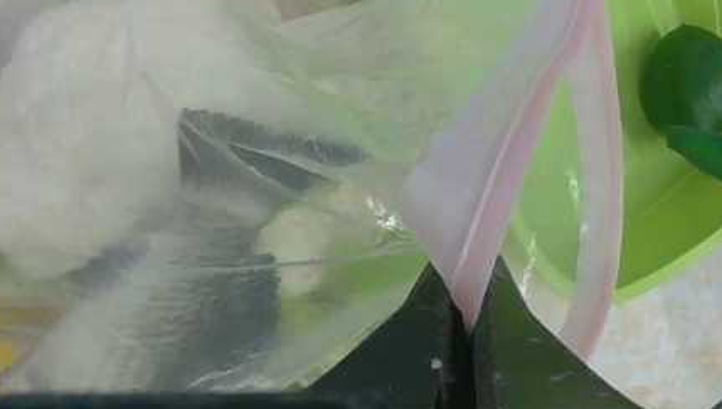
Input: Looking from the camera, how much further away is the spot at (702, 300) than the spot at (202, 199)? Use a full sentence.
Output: Behind the spot at (202, 199), at a greater camera distance, sits the spot at (702, 300), by 22.7 cm.
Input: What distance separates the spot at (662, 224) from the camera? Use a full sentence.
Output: From where the picture was taken, the spot at (662, 224) is about 45.3 cm away.
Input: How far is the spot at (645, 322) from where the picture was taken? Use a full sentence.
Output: The distance between the camera and the spot at (645, 322) comes out to 49.1 cm.
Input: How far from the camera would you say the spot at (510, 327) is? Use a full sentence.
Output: The camera depth at the spot at (510, 327) is 10.1 cm.
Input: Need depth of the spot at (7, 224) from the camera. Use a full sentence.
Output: The range from the camera to the spot at (7, 224) is 29.3 cm.
